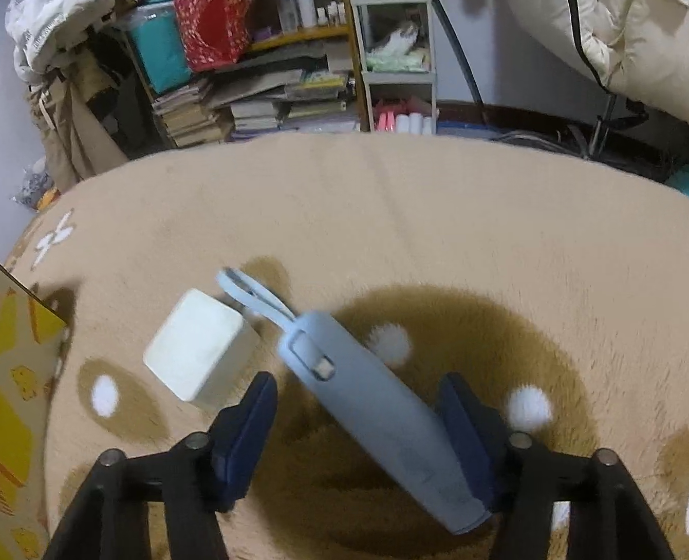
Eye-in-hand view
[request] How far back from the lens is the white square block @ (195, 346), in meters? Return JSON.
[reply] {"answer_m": 0.134}
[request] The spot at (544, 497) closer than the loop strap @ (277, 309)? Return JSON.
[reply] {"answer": true}
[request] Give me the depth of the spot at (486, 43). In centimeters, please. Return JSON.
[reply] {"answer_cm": 75.6}
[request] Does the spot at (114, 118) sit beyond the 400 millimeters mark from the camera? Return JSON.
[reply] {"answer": true}
